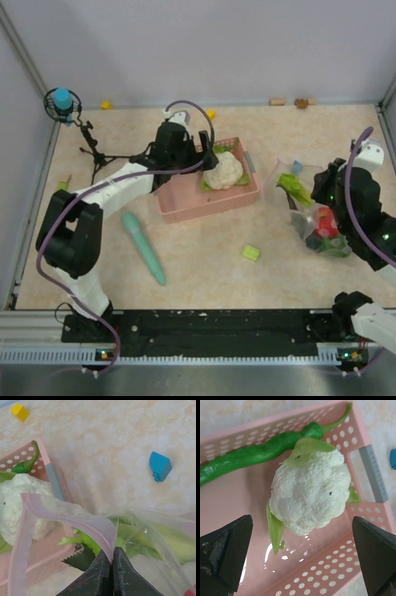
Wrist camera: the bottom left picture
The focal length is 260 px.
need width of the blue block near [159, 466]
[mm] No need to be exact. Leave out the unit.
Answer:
38
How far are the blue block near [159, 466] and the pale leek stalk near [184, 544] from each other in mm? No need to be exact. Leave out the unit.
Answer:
125
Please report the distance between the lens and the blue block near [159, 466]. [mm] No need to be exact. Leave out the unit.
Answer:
404
